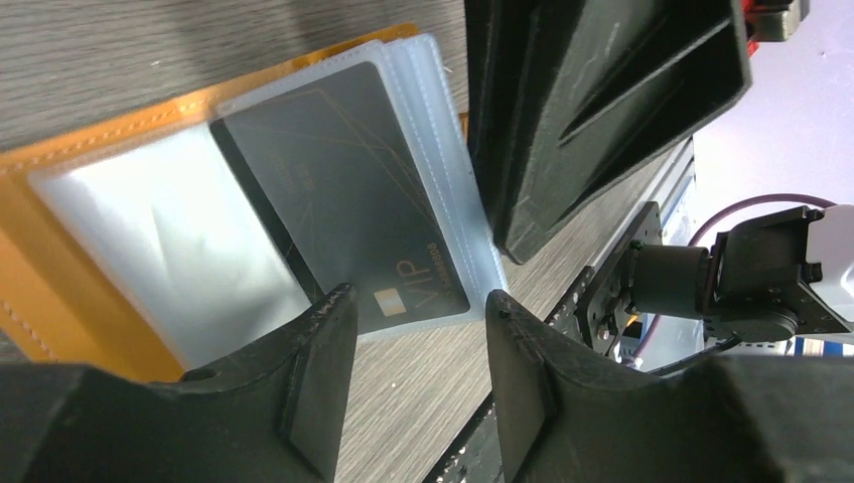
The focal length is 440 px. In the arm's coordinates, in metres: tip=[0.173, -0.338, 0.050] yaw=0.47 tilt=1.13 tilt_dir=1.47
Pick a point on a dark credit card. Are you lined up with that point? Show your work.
Dark credit card: pixel (315, 150)
Spot straight below the gripper: (419, 296)
Error right in the image ≈ -0.038 m
Error up in the image ≈ 0.044 m
Image right, in the arm's axes = (cos(yaw), sin(yaw)) = (cos(0.47), sin(0.47)) = (0.892, 0.453)
Image up, in the arm's axes = (-sin(yaw), cos(yaw)) = (-0.453, 0.892)
Move = error right × image right + error up × image up = -0.038 × (0.892, 0.453) + 0.044 × (-0.453, 0.892) = (-0.054, 0.022) m
Goal = tip + move = (0.173, -0.338) + (-0.054, 0.022) = (0.119, -0.316) m
Distance to move = √((-0.054)² + 0.022²) = 0.058 m
Lined up (within 0.02 m)? 0.058 ≥ 0.02, so no
